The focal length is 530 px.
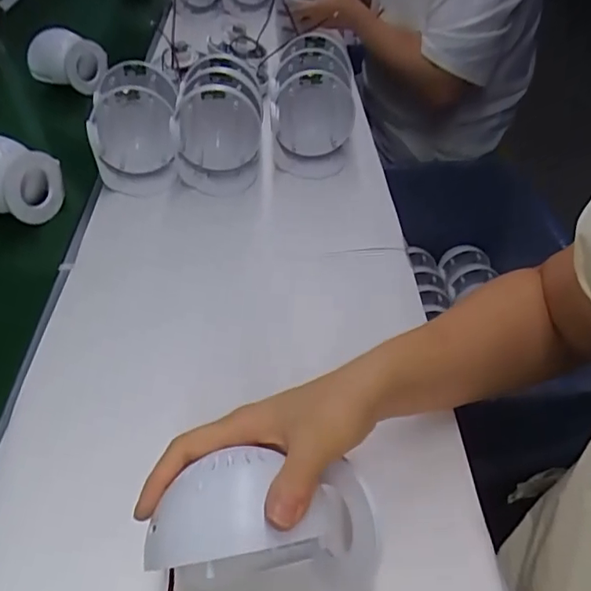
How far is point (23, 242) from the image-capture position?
672 mm

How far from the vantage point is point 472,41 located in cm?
76.1

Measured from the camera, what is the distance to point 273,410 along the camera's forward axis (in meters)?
0.334

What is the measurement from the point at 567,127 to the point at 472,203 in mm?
360

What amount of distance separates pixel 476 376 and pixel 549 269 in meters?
0.112

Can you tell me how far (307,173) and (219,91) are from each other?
15.4 cm

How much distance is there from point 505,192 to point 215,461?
105.2cm

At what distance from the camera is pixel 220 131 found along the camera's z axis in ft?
2.160

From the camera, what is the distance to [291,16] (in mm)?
903

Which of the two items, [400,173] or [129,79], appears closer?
[129,79]

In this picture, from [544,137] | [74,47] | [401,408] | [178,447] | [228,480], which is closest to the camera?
[228,480]

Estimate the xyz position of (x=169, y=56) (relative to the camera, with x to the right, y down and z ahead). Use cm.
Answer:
(-20.9, -39.8, 88.7)

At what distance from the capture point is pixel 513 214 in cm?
122.3

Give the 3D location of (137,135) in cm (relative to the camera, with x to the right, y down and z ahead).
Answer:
(-20.2, -20.5, 68.2)

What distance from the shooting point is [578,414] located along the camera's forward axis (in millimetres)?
665

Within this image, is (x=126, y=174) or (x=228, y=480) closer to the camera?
(x=228, y=480)

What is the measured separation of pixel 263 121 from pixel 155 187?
16.3 cm

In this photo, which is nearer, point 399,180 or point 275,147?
point 275,147

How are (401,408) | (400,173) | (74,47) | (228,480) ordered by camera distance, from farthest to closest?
(400,173) → (74,47) → (401,408) → (228,480)

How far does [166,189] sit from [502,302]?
1.458 ft

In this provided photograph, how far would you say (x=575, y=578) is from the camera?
25.4cm

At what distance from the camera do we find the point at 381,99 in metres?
0.972

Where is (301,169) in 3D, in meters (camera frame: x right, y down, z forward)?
(0.008, -0.167, 0.707)
